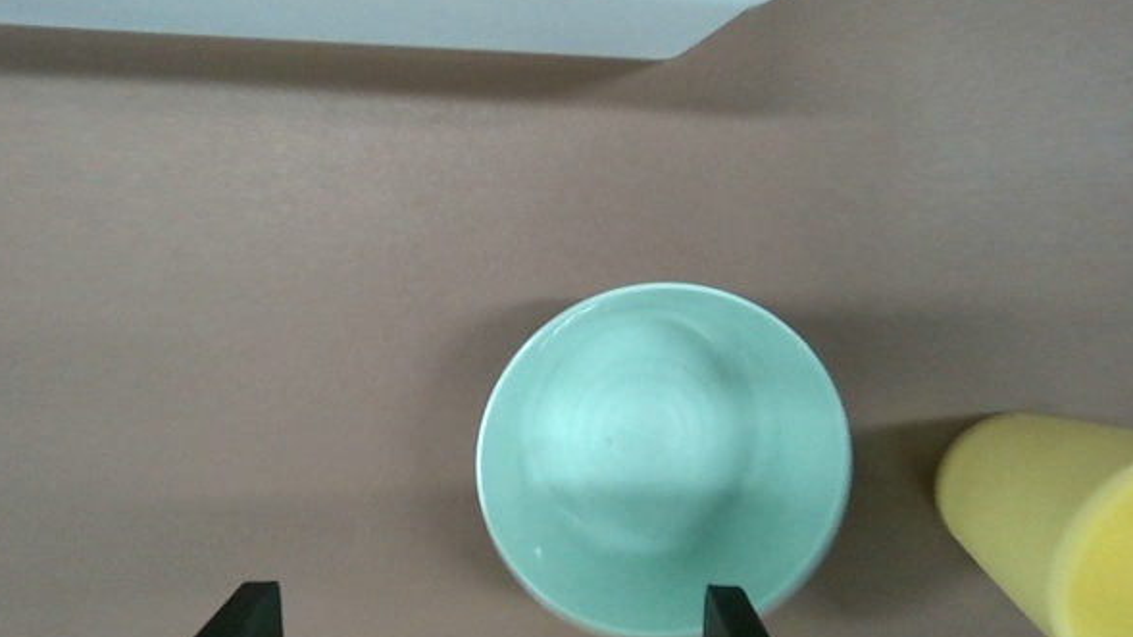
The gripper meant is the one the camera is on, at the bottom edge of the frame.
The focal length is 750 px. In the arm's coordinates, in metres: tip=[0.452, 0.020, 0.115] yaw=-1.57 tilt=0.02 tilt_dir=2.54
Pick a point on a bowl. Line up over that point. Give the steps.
Bowl: at (662, 439)
Spot straight below the gripper: (513, 497)
Gap right in the picture ≈ 0.056 m
Gap up in the picture ≈ 0.014 m
Picture right, in the arm's axes = (cos(yaw), sin(yaw)) = (cos(-1.57), sin(-1.57)) = (0.001, -1.000)
Picture up, in the arm's axes = (-sin(yaw), cos(yaw)) = (1.000, 0.001)
Move = gap right · picture right + gap up · picture up = 0.056 · (0.001, -1.000) + 0.014 · (1.000, 0.001) = (0.014, -0.056) m
Goal = tip + move = (0.452, 0.020) + (0.014, -0.056) = (0.466, -0.036) m
Distance to move = √(0.014² + (-0.056)²) = 0.058 m
Lined up before moving (within 0.02 m)? 0.058 ≥ 0.02, so no
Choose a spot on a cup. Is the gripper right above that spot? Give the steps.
Cup: at (1043, 495)
Spot straight below the gripper: (513, 497)
Gap right in the picture ≈ 0.163 m
Gap up in the picture ≈ 0.008 m
Picture right, in the arm's axes = (cos(yaw), sin(yaw)) = (cos(-1.57), sin(-1.57)) = (0.001, -1.000)
Picture up, in the arm's axes = (-sin(yaw), cos(yaw)) = (1.000, 0.001)
Move = gap right · picture right + gap up · picture up = 0.163 · (0.001, -1.000) + 0.008 · (1.000, 0.001) = (0.008, -0.163) m
Goal = tip + move = (0.452, 0.020) + (0.008, -0.163) = (0.460, -0.143) m
Distance to move = √(0.008² + (-0.163)²) = 0.163 m
Lined up (within 0.02 m)? 0.163 ≥ 0.02, so no
